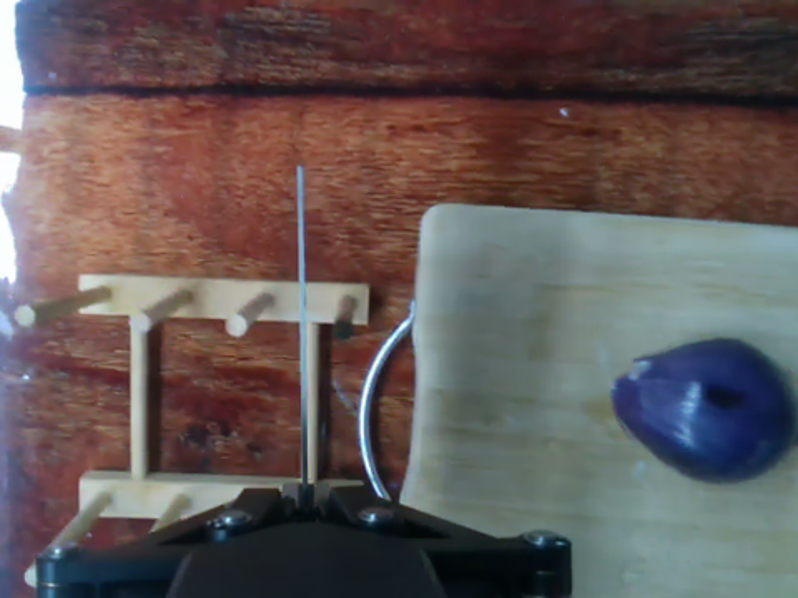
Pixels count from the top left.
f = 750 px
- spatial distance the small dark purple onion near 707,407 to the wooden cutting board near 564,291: 8.6 cm
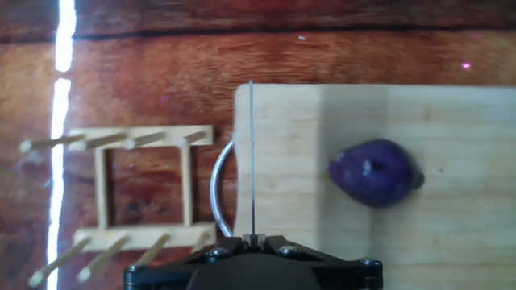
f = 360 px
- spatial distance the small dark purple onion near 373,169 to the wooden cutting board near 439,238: 11.6 cm
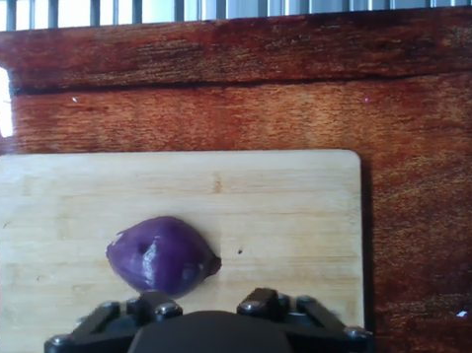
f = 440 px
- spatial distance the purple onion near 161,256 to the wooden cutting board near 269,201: 10.9 cm
